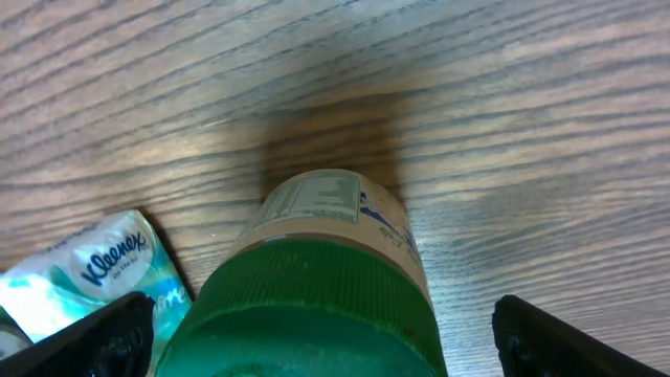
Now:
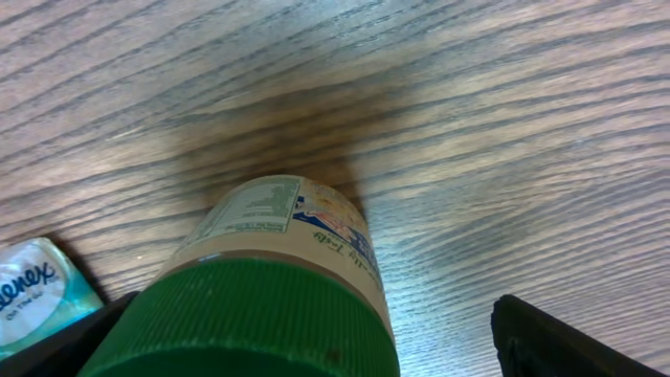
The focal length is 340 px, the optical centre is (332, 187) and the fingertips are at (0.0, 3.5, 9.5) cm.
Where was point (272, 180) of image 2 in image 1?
[335, 174]
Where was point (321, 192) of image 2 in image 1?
[377, 190]
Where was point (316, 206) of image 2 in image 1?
[376, 203]
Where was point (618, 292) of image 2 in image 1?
out of view
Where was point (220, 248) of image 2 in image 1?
[303, 229]
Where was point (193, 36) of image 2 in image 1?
[286, 39]
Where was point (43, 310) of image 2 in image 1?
[137, 273]
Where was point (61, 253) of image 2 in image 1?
[149, 225]
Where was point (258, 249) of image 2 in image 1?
[337, 235]
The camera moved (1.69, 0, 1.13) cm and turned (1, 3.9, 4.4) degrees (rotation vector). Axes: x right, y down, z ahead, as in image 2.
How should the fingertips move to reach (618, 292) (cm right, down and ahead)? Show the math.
Same point in image 1: out of view, so can't triangulate
Estimated depth ≈ 14.7 cm
Right of the camera = (x - centre x) × depth / focal length = (618 - 332) × 14.7 / 340 = 12.4 cm
Down from the camera = (y - centre y) × depth / focal length = (292 - 187) × 14.7 / 340 = 4.5 cm
From the fingertips = (right, down, depth) - fingertips = (12.4, 4.5, 14.7) - (0.0, 3.5, 9.5) = (12.4, 1.0, 5.2) cm
If I closed now, would that point be between the fingertips? no
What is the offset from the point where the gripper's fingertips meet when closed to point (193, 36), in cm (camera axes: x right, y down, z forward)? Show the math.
Same point in image 1: (286, 39)
Lens distortion: small
Corrected for the turn = (286, 39) rotated by (-1, -3.9, -4.4) degrees = (252, 49)
Parallax in x = 252 - 193 = 59 px
Pixels from centre = 252 - 332 = -80 px
Depth = (focal length × move right - pixels from centre × move ahead) / parallax = (340 × 1.69 - (-80) × 1.13) / 59 = (574.6 - (-90.4)) / 59 = 665 / 59 = 11.3 cm
Right of the camera = (x - centre x) × depth / focal length = (193 - 332) × 11.3 / 340 = -4.6 cm
Down from the camera = (y - centre y) × depth / focal length = (36 - 187) × 11.3 / 340 = -5.0 cm
From the fingertips = (right, down, depth) - fingertips = (-4.6, -5.0, 11.3) - (0.0, 3.5, 9.5) = (-4.6, -8.5, 1.8) cm
If I closed now, would that point be between the fingertips? no
